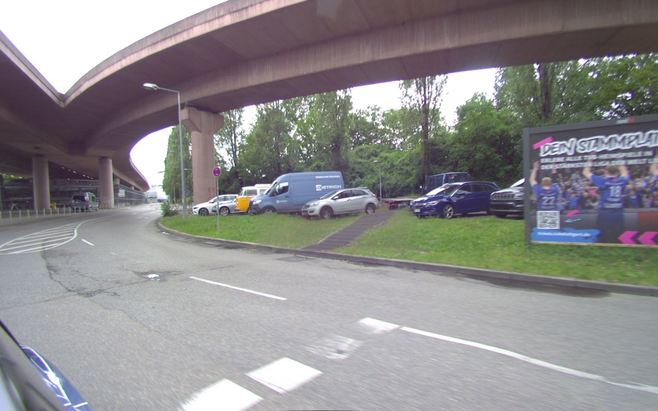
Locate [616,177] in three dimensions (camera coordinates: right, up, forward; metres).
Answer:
(6.32, 0.55, 7.39)

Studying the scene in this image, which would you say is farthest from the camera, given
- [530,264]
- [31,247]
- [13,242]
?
[13,242]

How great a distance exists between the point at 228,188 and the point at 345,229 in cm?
5139

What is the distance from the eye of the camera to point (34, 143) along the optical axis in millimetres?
46814

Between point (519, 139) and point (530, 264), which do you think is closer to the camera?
point (530, 264)

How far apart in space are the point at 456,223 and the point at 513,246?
351cm

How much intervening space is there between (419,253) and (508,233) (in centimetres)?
303

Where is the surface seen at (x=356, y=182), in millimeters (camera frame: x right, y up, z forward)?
(3750, 2497, 39353)

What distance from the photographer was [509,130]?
32.2 metres

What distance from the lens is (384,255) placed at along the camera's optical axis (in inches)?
342

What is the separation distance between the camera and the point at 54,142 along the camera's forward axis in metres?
49.6

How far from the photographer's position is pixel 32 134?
41.9 meters

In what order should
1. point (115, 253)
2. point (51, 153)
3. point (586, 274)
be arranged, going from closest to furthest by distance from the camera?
point (586, 274) → point (115, 253) → point (51, 153)

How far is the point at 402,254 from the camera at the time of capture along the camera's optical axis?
343 inches

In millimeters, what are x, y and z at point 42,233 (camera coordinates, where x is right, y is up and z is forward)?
(-16051, -1586, 19513)

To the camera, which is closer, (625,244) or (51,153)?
(625,244)

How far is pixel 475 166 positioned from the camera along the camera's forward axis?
32.1m

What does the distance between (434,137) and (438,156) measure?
3001 mm

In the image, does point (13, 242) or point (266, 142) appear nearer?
point (13, 242)

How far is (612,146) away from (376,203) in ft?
39.6

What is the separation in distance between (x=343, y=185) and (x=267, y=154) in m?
28.0

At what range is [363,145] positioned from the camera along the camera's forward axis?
55.3m

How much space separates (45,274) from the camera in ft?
25.5
